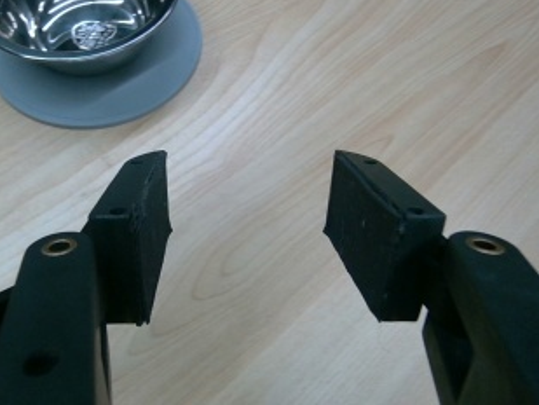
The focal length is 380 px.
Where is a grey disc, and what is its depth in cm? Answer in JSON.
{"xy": [68, 102], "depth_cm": 26.4}
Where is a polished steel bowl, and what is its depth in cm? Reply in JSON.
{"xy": [75, 28], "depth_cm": 28.9}
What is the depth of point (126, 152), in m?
0.253
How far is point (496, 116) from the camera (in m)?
0.279
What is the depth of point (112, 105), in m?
0.264
